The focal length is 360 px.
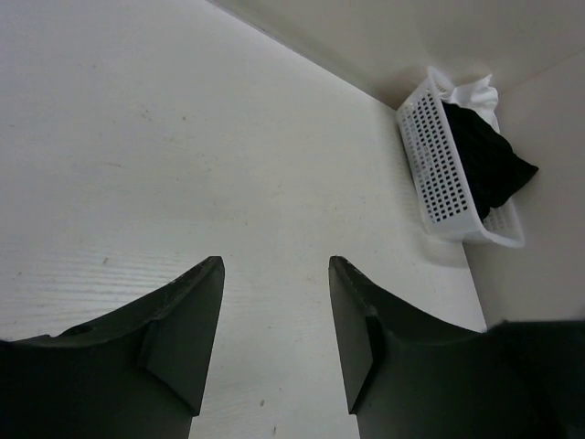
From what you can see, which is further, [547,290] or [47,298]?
[547,290]

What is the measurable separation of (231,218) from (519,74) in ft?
2.348

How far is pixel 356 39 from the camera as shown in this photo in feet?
1.972

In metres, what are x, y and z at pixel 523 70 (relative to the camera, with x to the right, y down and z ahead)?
(0.485, -0.314, 0.720)

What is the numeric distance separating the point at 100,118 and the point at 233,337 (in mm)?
232

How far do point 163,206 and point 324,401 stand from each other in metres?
0.260

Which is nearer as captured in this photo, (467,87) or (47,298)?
(47,298)

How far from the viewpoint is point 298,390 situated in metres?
0.359

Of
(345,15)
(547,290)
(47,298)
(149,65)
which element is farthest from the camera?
(547,290)

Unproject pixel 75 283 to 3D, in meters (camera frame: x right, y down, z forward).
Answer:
(-0.155, 0.044, 0.260)

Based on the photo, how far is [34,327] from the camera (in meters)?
0.236

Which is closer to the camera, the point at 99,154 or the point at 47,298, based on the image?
the point at 47,298

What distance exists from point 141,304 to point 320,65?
1.969ft

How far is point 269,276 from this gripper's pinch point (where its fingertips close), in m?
0.236

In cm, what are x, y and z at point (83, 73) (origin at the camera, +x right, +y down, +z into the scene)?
(-18.2, -13.6, 31.8)

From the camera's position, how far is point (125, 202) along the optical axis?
0.306 meters

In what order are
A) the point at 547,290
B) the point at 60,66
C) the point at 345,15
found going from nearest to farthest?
the point at 60,66, the point at 345,15, the point at 547,290

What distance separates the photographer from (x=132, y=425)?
72mm

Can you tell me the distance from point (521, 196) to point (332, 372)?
60.3 cm

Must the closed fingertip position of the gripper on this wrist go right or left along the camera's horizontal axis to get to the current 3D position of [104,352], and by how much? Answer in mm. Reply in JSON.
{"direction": "left", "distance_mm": 24}

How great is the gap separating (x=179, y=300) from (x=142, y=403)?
0.096 ft

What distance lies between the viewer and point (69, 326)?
25.0 centimetres

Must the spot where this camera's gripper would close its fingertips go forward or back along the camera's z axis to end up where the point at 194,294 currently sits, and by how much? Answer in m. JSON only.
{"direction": "back", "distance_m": 0.040}

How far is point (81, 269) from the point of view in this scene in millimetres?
266

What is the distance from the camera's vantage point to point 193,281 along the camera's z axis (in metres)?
0.111

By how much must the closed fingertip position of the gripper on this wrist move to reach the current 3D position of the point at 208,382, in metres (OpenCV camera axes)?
(-0.061, 0.118, 0.152)

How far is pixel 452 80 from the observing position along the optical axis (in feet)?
2.369
